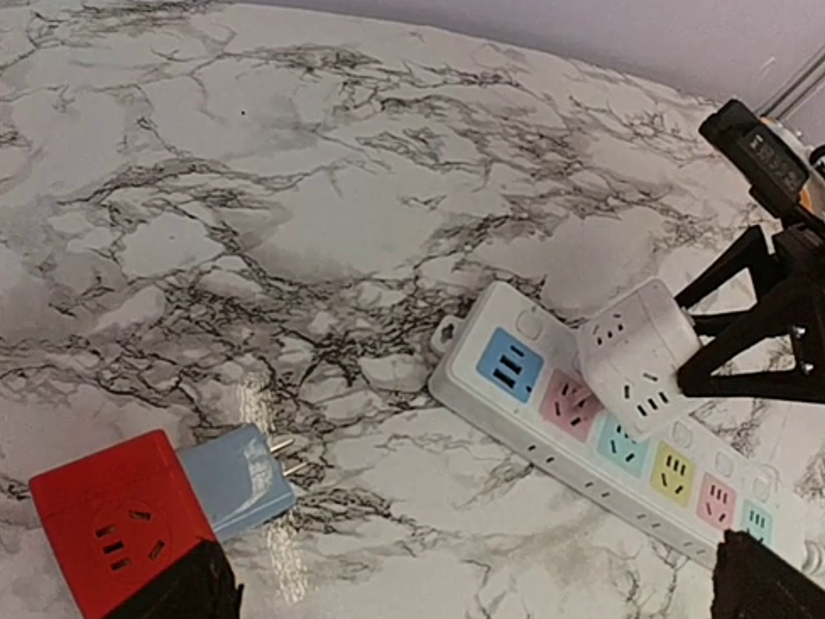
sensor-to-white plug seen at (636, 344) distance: 26.2 centimeters
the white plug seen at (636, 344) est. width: 5.7 centimeters
